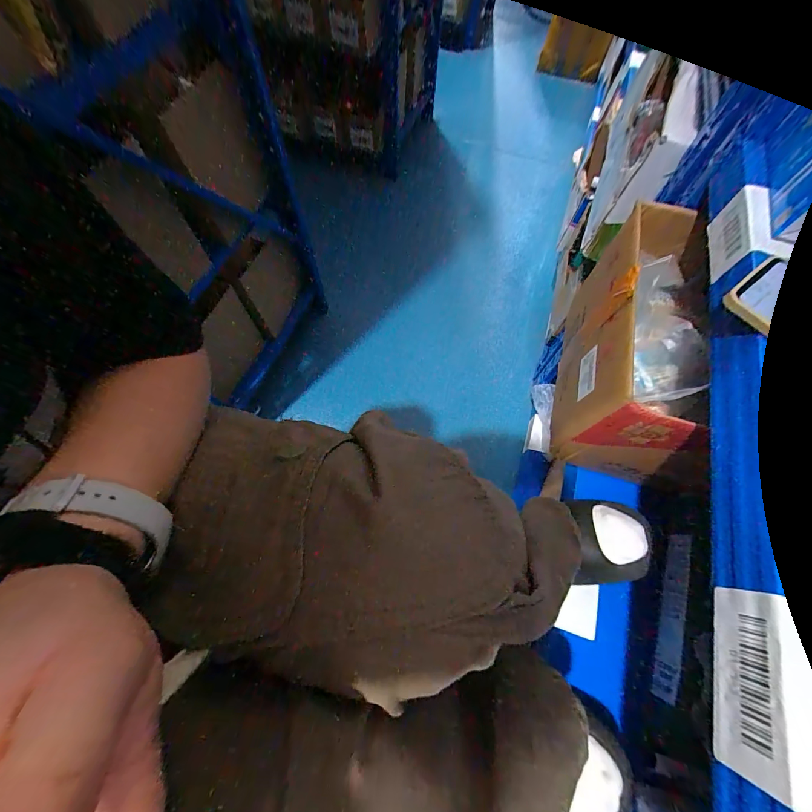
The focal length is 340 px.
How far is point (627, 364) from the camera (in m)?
0.42
